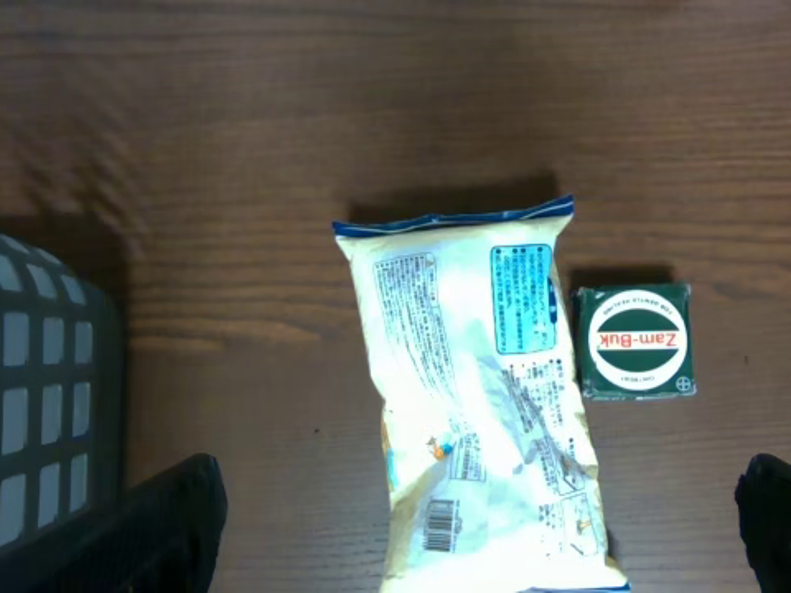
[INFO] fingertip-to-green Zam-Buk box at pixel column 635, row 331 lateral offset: right by 88 millimeters
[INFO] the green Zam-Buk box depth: 298 millimeters
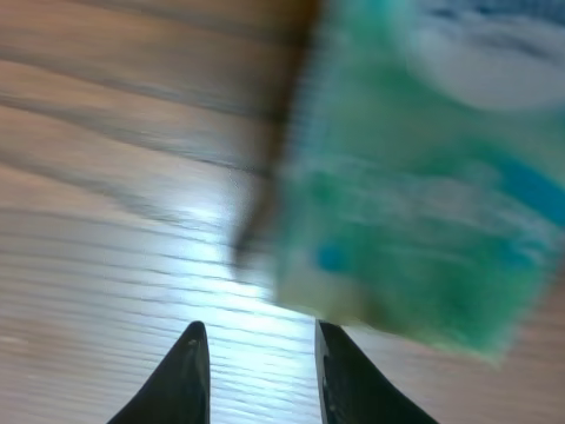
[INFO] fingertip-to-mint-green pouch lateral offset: right by 43 millimeters
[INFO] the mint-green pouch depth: 78 millimeters
